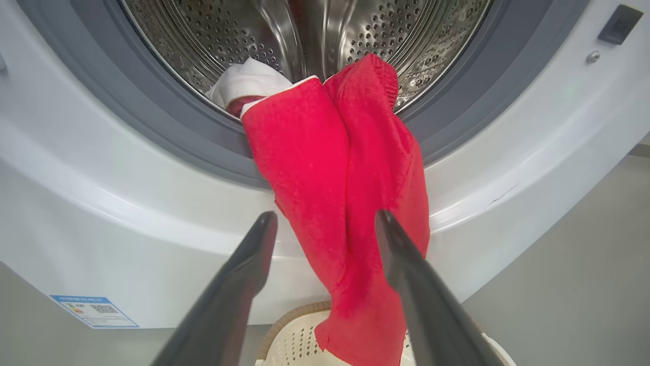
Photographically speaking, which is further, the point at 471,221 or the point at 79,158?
the point at 471,221

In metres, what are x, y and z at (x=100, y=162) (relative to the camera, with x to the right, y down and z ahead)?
(-0.153, -0.011, 0.167)

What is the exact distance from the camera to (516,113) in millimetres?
174

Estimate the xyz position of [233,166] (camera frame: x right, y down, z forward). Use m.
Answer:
(-0.069, -0.009, 0.193)

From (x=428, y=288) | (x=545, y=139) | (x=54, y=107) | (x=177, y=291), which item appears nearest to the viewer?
(x=428, y=288)

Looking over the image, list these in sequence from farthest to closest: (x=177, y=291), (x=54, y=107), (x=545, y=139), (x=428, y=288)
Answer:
(x=177, y=291), (x=545, y=139), (x=54, y=107), (x=428, y=288)

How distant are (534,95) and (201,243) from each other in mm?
288

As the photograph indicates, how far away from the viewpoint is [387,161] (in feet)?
0.555

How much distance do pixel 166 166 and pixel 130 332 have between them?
363 mm

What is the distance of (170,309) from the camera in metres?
0.321

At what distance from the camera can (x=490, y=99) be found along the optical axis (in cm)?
16.6

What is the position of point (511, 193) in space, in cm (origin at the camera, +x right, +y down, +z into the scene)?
(16.4, 1.3, 21.1)

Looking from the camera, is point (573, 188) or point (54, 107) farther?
point (573, 188)

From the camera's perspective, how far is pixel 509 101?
0.541 ft

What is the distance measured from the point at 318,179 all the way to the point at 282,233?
0.085 m

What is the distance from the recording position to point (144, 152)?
0.168 meters

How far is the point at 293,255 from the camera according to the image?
0.250m

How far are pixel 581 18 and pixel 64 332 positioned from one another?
0.675 meters

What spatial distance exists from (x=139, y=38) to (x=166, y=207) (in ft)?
0.430

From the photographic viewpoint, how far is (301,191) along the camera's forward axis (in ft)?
0.596

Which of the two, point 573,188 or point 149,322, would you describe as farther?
point 149,322

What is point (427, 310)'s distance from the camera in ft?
0.201

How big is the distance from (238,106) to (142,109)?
88 millimetres
